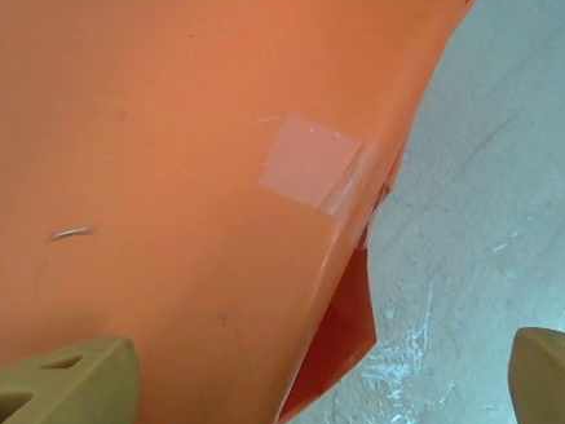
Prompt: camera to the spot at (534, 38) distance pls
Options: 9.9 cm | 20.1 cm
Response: 20.1 cm

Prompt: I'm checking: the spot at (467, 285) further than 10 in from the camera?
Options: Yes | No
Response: No

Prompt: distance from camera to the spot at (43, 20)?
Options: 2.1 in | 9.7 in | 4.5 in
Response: 4.5 in

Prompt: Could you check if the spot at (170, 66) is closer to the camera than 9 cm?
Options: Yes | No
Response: No

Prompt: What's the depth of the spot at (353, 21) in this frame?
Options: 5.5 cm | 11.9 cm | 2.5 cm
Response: 11.9 cm

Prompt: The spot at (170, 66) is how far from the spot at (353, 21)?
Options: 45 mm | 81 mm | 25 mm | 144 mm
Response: 45 mm

